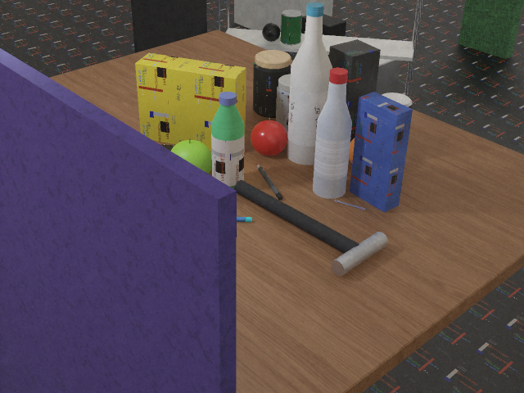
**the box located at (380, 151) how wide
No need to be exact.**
0.1 m

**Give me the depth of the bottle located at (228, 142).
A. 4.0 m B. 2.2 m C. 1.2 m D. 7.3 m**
C

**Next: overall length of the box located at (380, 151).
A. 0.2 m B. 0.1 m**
A

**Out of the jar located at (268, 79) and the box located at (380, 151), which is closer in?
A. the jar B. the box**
B

